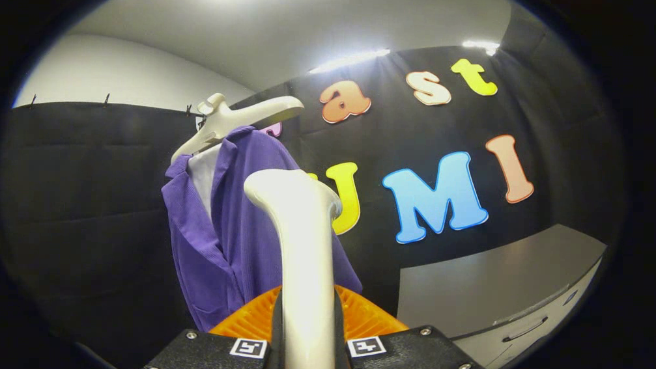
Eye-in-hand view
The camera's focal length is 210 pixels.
Q1. Find the real distance, not the image one, between the purple garment at (234, 238) and the garment steamer at (306, 264).
(A) 0.157 m
(B) 0.256 m
A1. (B) 0.256 m

Q2. Find the real distance, not the image one, between the spot at (243, 268) and the spot at (141, 176).
(A) 0.876 m
(B) 0.409 m
A2. (A) 0.876 m

Q3. Find the real distance, not the image one, between the spot at (182, 121) and the spot at (342, 125).
(A) 1.004 m
(B) 1.884 m
A3. (A) 1.004 m

Q4. Find the real distance, not the image one, between the spot at (244, 61) and the spot at (147, 243).
(A) 2.455 m
(B) 4.598 m
A4. (A) 2.455 m

Q5. Estimate the camera's range to the spot at (141, 176).
(A) 0.717 m
(B) 0.373 m
A5. (A) 0.717 m

Q6. More than 0.17 m between the camera and the purple garment at (234, 238)?
(A) Yes
(B) No
A6. (A) Yes

